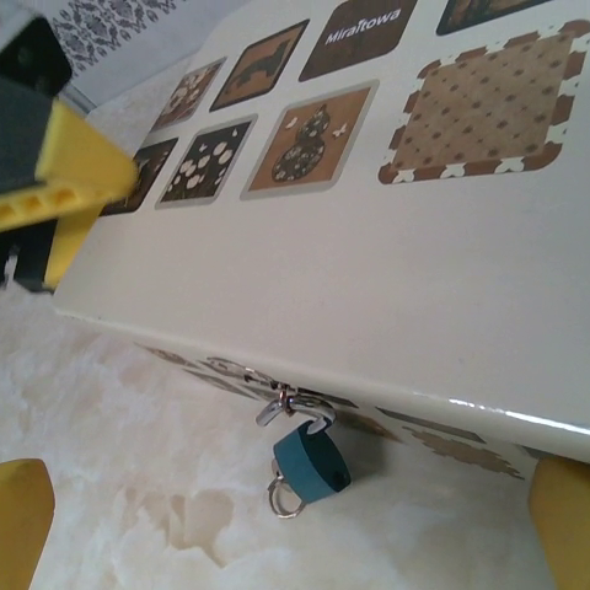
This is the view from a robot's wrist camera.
### how much distance between gripper fingers and the padlock seen at (x=309, y=464)
(in centimeters) Round it.
about 7 cm

### How far is the cream box seen at (x=387, y=283) laterally from where the fingertips are? (in centimeters) Round it.
right: 2 cm

### how far forward must the claw go to be level with the cream box seen at (x=387, y=283)
(in centimeters) Round it.
about 2 cm

### Give the vertical distance between the gripper's pointing direction and the cream box seen at (x=387, y=283) in the hand-mounted camera view. (in centimeters) Round it.
up: 3 cm

